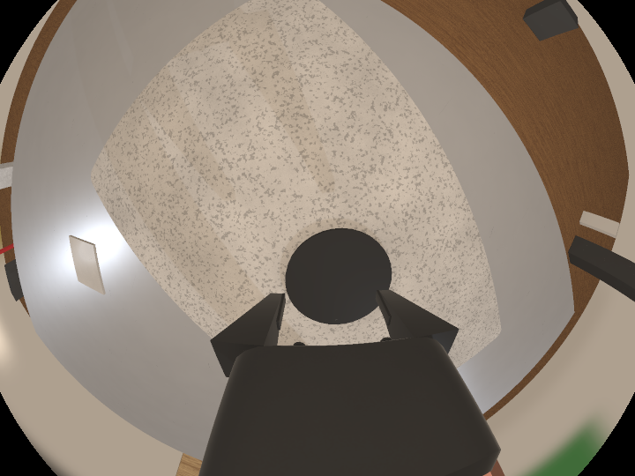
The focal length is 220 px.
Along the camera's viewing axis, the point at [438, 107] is 13.9 centimeters out.
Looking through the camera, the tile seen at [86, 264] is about 16.4 centimeters away.
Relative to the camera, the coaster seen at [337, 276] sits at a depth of 17.4 centimeters.
